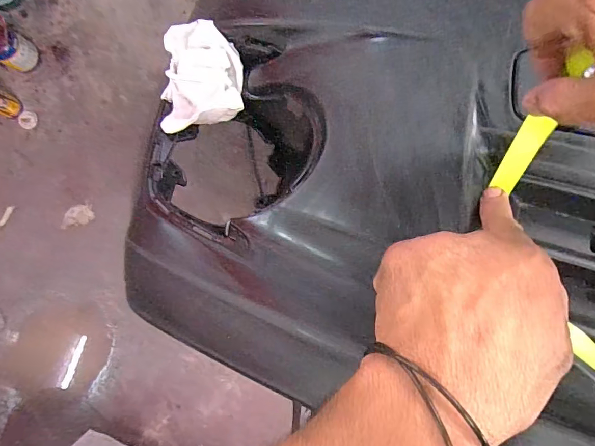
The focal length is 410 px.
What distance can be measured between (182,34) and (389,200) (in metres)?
0.328

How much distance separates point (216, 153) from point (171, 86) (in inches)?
29.30

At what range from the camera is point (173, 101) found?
46.0cm

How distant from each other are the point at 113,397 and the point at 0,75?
1006 millimetres

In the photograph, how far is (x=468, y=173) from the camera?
0.956 ft

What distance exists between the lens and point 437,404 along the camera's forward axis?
0.170 metres

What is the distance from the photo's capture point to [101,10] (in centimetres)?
113.6

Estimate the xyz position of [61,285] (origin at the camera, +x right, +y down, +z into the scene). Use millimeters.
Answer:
(-745, 197, 1283)

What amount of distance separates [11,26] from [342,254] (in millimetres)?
1239

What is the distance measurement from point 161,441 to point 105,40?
1.196 meters

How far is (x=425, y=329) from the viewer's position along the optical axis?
189mm

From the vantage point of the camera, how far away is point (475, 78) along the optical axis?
303 millimetres

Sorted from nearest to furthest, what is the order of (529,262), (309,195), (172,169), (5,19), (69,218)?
(529,262), (309,195), (172,169), (5,19), (69,218)

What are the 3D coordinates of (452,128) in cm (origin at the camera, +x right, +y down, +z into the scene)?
(11.4, -7.0, 30.0)

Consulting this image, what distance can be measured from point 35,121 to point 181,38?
0.949 meters

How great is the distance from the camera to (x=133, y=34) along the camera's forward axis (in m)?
1.187

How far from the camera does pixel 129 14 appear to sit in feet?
3.824

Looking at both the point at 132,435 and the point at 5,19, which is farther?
the point at 132,435

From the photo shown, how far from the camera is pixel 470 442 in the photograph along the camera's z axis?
168 millimetres

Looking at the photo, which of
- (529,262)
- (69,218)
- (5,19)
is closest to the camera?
(529,262)

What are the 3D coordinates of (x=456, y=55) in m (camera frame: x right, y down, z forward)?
(0.123, -0.130, 0.314)

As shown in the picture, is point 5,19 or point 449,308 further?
point 5,19

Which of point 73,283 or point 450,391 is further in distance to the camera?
point 73,283
